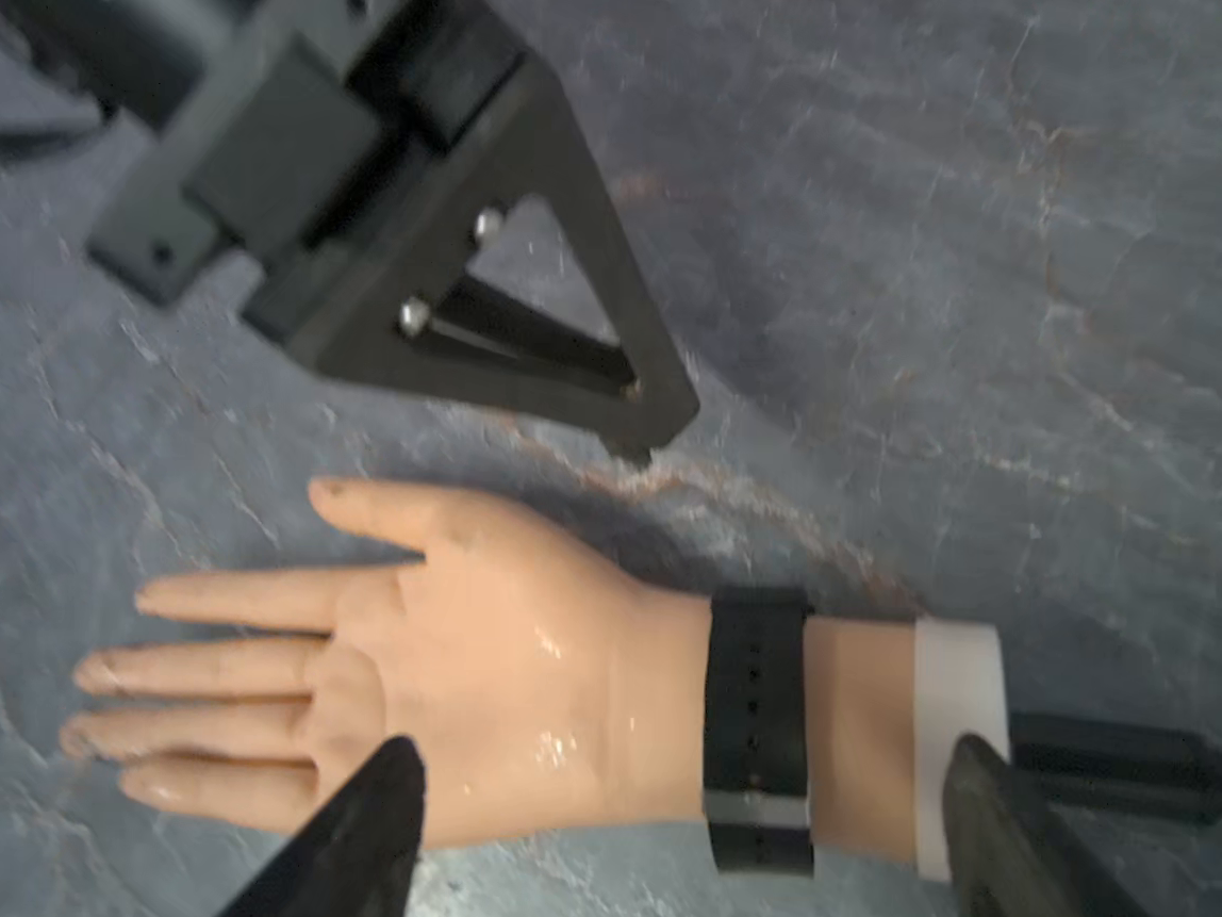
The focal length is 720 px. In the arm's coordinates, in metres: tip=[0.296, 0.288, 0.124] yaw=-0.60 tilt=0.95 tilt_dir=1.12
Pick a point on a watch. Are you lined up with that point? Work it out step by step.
Watch: pixel (759, 800)
Going straight down, the gripper lands at: (730, 783)
Gap right in the image ≈ 0.006 m
Gap up in the image ≈ -0.003 m
Image right, in the arm's axes = (cos(yaw), sin(yaw)) = (cos(-0.60), sin(-0.60)) = (0.825, -0.565)
Image up, in the arm's axes = (-sin(yaw), cos(yaw)) = (0.565, 0.825)
Move = gap right × image right + gap up × image up = 0.006 × (0.825, -0.565) + (-0.003) × (0.565, 0.825) = (0.003, -0.006) m
Goal = tip + move = (0.296, 0.288) + (0.003, -0.006) = (0.299, 0.282) m
Length of the move = √(0.003² + (-0.006)²) = 0.007 m
Lined up (within 0.02 m)? 0.007 < 0.02, so yes
